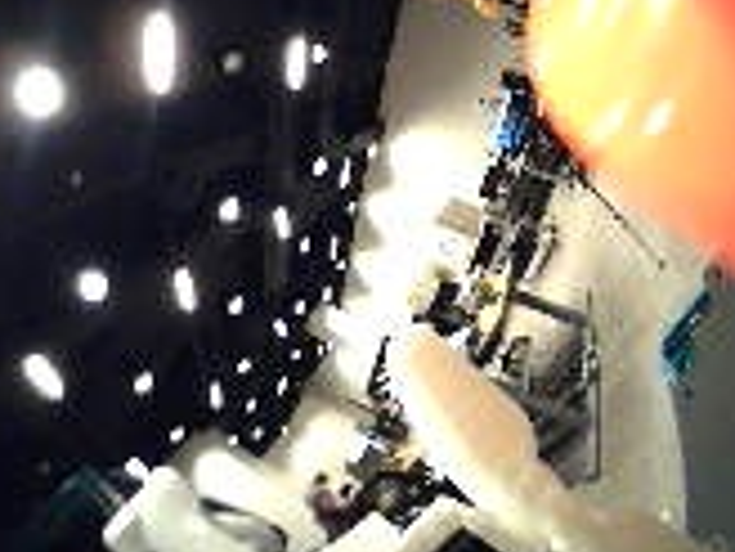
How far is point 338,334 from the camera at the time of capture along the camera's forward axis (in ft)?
26.370

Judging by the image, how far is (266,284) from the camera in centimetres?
570.6

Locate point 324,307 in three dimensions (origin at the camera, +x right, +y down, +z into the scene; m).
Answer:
(-0.977, 0.744, 8.083)

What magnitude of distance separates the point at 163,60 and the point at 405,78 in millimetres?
4489

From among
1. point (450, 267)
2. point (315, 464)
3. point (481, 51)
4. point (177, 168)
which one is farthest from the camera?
point (315, 464)

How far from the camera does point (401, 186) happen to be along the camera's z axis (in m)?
6.223

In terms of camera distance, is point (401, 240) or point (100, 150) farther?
point (401, 240)

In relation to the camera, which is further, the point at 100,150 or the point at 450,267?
the point at 450,267

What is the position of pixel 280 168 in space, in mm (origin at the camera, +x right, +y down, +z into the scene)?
(-1262, -1454, 4580)

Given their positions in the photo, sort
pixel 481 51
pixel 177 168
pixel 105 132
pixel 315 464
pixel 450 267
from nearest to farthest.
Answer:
1. pixel 105 132
2. pixel 177 168
3. pixel 481 51
4. pixel 450 267
5. pixel 315 464

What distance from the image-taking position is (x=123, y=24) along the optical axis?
1926mm

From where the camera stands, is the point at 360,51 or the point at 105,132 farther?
the point at 360,51

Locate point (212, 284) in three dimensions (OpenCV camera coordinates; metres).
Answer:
(-2.130, 0.211, 4.649)

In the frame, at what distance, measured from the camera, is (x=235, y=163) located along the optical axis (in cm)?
393.2

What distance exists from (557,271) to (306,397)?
270.06 inches

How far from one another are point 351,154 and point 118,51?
4317mm

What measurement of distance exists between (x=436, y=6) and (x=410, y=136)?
2.452 m

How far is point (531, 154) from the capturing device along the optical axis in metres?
3.740

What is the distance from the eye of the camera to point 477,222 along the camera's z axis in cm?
549.4

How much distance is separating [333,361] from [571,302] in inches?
252.63

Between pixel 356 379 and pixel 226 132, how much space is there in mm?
6154

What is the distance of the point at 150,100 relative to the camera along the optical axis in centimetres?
253.8

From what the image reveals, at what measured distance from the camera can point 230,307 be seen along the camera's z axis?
5.166 metres
